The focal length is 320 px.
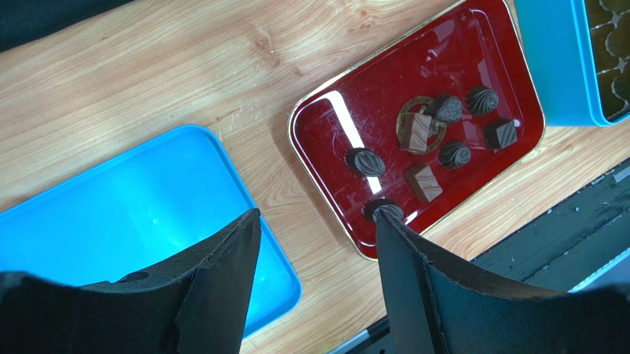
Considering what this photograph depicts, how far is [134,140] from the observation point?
0.795ft

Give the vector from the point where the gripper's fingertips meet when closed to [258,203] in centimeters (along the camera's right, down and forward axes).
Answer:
(-5.2, 0.2, 12.8)

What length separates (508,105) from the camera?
32.7cm

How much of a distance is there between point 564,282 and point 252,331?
1.260ft

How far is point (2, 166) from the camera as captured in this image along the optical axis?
0.728ft

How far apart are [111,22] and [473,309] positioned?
27.9cm

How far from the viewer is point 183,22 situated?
0.238 metres

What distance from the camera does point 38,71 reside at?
0.218 metres

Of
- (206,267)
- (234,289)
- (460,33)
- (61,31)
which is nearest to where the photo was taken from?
(206,267)

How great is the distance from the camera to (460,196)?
323 mm

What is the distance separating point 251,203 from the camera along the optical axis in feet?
0.865

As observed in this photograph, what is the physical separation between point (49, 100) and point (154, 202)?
9.9 cm

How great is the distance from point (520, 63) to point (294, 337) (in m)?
0.346

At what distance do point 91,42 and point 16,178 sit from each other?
11.0cm

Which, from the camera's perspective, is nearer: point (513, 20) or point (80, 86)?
point (80, 86)

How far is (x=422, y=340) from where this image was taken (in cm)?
8.3

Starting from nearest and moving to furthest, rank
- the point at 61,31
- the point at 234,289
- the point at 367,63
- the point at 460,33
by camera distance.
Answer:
the point at 234,289
the point at 61,31
the point at 367,63
the point at 460,33

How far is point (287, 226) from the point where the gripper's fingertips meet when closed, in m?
0.144

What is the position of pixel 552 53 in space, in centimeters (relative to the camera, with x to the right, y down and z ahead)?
(22.5, -12.2, 30.5)

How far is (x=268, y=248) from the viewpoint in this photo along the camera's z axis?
0.284 m

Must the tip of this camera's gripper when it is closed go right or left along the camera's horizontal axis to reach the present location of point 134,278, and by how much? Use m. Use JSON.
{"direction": "left", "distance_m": 0.042}

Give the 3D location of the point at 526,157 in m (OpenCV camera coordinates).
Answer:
(0.231, -0.026, 0.353)

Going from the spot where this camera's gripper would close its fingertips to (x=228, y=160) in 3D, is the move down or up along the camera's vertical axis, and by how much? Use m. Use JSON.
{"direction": "up", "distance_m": 0.035}

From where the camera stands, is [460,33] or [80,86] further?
[460,33]

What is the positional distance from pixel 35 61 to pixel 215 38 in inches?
4.79

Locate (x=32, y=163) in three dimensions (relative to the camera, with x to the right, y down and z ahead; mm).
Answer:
(-205, -12, 226)

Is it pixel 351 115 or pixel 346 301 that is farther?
pixel 346 301
